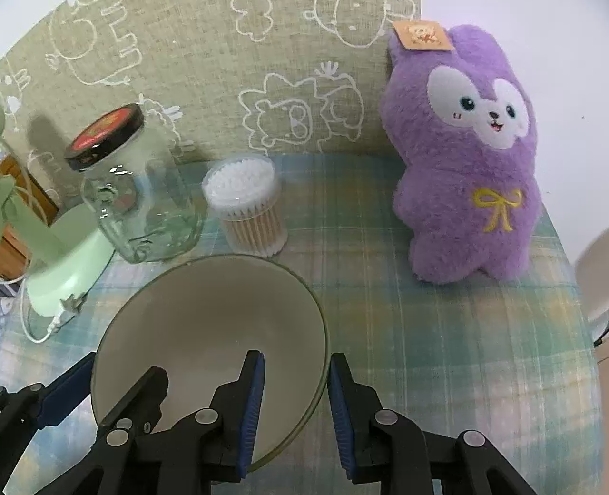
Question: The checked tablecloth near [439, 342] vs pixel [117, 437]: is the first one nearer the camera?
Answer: no

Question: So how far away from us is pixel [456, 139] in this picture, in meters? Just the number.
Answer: 0.17

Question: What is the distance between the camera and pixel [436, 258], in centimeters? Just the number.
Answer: 21

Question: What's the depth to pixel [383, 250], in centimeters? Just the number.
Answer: 25

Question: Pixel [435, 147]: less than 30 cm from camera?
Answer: yes

